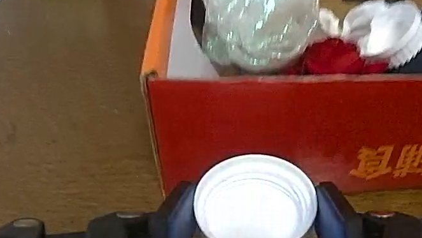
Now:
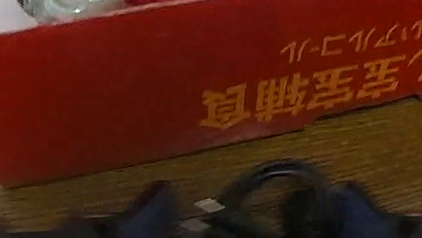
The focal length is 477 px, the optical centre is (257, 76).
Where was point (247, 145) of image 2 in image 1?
[380, 194]
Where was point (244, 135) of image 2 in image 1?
[381, 186]
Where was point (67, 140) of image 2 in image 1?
hidden
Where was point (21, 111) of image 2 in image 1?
[209, 142]
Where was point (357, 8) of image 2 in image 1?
out of view
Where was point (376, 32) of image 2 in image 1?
out of view
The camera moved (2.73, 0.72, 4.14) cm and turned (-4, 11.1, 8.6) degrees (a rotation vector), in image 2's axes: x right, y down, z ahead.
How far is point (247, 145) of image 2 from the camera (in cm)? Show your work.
Match in image 1: (380, 194)
Lens distortion: too large to triangulate
Estimated depth: about 19.6 cm
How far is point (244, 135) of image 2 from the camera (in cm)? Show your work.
Match in image 1: (381, 186)
Lens distortion: too large to triangulate
Estimated depth: about 19.2 cm
